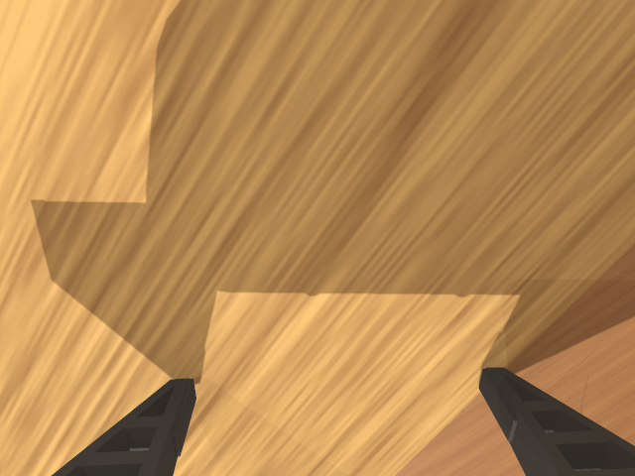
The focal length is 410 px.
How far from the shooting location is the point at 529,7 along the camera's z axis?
7.5cm

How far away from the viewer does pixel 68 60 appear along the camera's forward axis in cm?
7.6

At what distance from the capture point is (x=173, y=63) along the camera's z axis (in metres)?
0.077

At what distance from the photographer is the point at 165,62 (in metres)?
0.077

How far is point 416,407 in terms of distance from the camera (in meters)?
0.108

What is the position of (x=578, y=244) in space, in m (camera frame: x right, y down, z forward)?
(0.059, 0.001, 0.092)

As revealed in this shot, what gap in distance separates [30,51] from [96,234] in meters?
0.037

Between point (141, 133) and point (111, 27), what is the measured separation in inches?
0.75

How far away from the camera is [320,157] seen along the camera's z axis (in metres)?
0.084

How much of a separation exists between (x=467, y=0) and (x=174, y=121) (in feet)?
0.195

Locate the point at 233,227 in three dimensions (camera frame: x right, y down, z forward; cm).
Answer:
(-1.8, -0.2, 8.9)

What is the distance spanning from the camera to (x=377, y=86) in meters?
0.079

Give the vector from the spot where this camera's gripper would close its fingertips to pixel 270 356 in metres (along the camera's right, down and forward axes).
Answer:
(-0.017, -0.007, -0.001)

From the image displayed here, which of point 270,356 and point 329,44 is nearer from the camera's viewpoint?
point 329,44

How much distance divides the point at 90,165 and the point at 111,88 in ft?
0.053

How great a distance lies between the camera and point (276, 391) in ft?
0.344

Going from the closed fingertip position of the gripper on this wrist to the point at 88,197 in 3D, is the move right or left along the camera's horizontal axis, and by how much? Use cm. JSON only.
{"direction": "left", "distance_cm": 5.4}

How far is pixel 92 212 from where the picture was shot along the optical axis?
0.087 meters

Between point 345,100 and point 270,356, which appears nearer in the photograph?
point 345,100

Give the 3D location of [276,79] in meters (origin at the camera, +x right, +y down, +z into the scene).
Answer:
(-0.008, -0.030, 0.078)

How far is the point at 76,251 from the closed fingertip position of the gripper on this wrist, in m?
0.069

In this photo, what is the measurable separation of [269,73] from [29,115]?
4.8cm

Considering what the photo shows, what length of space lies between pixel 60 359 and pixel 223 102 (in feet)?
0.246
